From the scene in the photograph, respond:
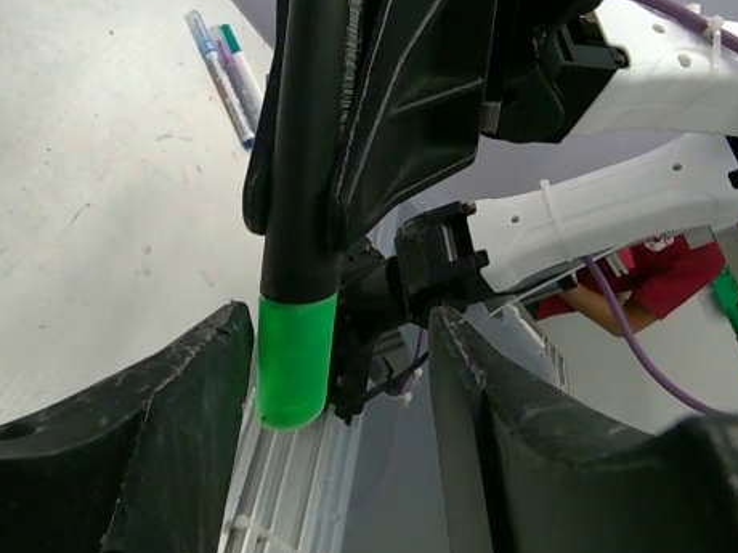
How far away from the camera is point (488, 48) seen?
0.177 meters

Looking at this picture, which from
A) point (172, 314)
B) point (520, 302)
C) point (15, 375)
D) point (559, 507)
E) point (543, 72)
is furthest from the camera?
point (520, 302)

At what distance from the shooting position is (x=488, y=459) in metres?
0.079

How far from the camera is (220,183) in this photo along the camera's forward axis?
512mm

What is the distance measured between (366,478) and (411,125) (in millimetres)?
422

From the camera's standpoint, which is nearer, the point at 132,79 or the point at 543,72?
the point at 543,72

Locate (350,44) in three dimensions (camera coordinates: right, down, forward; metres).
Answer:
(-0.004, -0.049, 0.129)

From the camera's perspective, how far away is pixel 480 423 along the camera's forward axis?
0.275 ft

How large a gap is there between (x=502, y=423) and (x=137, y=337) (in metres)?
0.352

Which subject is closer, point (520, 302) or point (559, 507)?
point (559, 507)

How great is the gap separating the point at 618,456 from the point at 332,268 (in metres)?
0.103

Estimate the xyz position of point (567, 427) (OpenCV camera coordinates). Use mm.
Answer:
(24, 18, 78)

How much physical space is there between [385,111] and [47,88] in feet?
1.131

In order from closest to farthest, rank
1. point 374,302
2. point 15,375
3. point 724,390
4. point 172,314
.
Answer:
point 15,375, point 172,314, point 374,302, point 724,390

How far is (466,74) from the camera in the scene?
0.181 metres

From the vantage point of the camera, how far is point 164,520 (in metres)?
0.091

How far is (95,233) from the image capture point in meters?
0.391

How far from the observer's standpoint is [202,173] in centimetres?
49.8

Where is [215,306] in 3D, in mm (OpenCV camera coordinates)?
(-111, 22, 456)

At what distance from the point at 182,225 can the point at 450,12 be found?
32.9cm

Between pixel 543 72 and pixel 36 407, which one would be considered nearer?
pixel 543 72

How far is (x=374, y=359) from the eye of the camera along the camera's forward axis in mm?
567

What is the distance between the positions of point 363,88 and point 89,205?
0.310 metres
